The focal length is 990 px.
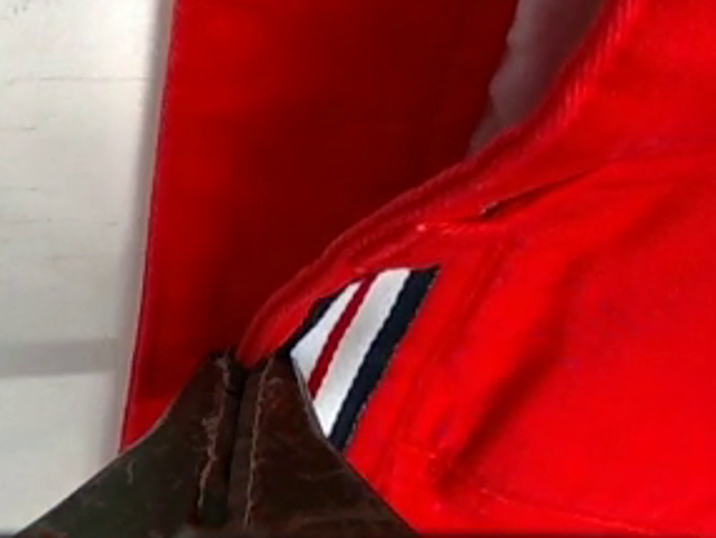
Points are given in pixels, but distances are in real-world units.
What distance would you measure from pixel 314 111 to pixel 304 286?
0.076ft

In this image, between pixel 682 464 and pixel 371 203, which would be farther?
pixel 682 464

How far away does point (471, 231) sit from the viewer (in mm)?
137

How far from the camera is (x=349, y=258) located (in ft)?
0.423

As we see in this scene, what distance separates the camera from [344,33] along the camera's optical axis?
12.3 centimetres

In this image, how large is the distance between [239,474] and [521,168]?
5.1 cm

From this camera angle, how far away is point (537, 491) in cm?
18.3

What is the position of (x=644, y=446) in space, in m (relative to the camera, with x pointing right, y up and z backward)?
(0.052, -0.032, -0.182)

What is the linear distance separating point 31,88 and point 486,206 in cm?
6.1

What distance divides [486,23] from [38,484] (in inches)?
4.12

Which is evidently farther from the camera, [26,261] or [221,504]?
[26,261]

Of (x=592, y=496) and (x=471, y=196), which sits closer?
(x=471, y=196)

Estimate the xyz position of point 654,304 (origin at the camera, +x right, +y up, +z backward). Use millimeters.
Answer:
(47, -6, -161)

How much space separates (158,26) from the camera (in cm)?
12.0

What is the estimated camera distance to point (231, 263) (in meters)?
0.139

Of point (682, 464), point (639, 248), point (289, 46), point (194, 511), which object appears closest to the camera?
point (194, 511)

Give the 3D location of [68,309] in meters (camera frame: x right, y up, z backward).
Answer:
(-0.043, -0.006, -0.143)

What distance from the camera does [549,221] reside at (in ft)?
0.479

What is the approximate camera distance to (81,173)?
130 millimetres

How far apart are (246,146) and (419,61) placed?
0.025 m

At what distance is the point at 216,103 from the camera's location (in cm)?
12.5

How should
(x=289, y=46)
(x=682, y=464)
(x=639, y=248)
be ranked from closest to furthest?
1. (x=289, y=46)
2. (x=639, y=248)
3. (x=682, y=464)

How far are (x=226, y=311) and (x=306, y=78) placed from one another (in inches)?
1.49
